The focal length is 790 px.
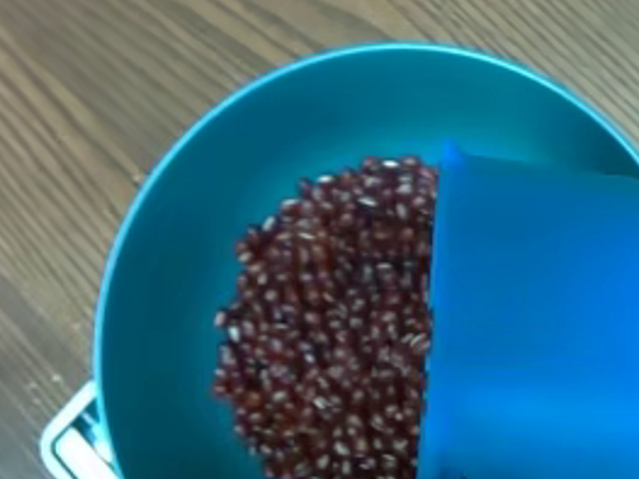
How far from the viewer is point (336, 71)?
0.227 meters

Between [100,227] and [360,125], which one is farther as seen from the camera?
[100,227]

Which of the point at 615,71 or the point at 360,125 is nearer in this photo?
the point at 360,125

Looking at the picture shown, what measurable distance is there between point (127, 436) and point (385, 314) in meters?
0.087

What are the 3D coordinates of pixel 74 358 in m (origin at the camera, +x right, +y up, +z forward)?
(-0.098, -0.049, 0.341)

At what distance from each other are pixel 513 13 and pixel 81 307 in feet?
0.704

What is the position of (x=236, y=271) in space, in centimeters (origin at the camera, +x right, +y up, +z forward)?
(-2.7, -1.1, 27.9)

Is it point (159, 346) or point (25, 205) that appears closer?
point (159, 346)

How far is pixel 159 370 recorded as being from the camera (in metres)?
0.251

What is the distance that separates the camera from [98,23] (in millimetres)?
354

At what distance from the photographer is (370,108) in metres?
0.247

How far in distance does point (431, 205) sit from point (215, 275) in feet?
0.250

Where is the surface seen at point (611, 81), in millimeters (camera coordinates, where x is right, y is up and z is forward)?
(117, 63, 303)

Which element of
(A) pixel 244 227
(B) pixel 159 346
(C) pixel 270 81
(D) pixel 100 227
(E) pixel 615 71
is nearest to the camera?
(C) pixel 270 81

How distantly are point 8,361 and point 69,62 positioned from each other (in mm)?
128

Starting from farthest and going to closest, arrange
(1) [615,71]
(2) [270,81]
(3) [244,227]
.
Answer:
(1) [615,71]
(3) [244,227]
(2) [270,81]

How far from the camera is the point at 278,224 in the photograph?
27.5 centimetres

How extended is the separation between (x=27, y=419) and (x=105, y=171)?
10.7 cm

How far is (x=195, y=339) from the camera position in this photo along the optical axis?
0.878ft

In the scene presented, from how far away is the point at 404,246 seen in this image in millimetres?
264

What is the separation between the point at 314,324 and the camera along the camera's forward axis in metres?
0.266

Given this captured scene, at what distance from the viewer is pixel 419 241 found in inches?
10.35

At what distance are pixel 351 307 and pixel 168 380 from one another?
6.2 cm
